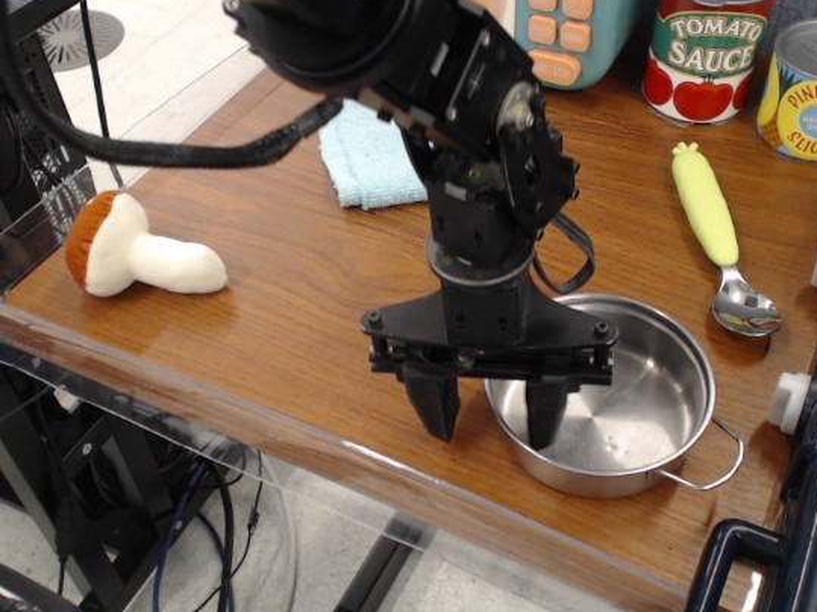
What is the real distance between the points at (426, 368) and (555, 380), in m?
0.052
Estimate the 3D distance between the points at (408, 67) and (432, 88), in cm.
1.5
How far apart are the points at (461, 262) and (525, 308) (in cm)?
5.4
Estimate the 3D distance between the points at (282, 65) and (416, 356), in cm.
17.8
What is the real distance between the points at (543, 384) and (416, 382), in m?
0.052
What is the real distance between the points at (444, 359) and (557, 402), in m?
0.049
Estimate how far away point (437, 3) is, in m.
0.210
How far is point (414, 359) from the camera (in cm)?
37.4
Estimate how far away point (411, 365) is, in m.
0.372
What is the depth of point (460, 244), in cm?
32.2
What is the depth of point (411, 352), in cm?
37.5
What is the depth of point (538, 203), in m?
0.309
